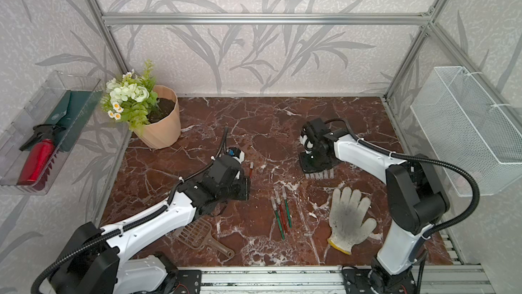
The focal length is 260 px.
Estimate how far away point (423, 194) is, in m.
0.513
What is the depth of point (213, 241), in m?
0.815
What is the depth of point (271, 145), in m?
1.067
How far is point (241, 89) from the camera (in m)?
1.252
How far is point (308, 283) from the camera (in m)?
0.765
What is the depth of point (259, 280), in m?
0.769
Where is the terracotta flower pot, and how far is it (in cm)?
(164, 128), 91.6 cm
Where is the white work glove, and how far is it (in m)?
(348, 228), 0.849 m
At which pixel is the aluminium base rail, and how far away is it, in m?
(320, 284), 0.762 m
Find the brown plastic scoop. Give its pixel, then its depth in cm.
(196, 233), 84.4 cm
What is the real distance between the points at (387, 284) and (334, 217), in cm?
24.2
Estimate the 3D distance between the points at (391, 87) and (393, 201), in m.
0.848
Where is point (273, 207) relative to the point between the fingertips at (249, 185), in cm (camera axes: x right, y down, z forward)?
8.1, 8.7, 5.7
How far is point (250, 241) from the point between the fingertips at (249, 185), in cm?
17.3
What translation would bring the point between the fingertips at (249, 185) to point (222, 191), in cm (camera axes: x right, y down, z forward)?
-6.8, -2.6, -16.3
